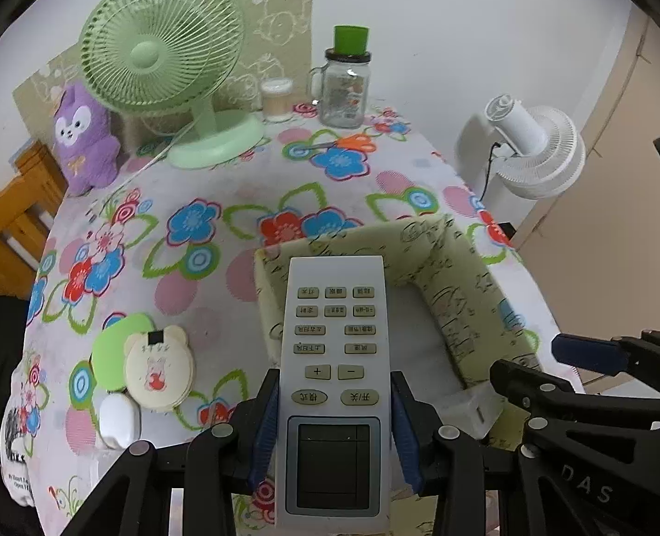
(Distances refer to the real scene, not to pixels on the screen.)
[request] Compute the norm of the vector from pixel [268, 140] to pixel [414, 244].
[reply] Approximately 33.6 centimetres.
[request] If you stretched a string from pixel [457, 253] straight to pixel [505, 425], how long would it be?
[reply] Approximately 13.9 centimetres.
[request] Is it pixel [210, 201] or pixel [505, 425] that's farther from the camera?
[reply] Pixel [210, 201].
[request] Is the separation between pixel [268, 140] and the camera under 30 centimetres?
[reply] Nope.
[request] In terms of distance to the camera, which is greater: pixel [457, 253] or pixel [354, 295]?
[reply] Pixel [457, 253].
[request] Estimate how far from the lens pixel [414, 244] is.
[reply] Approximately 21.9 centimetres.
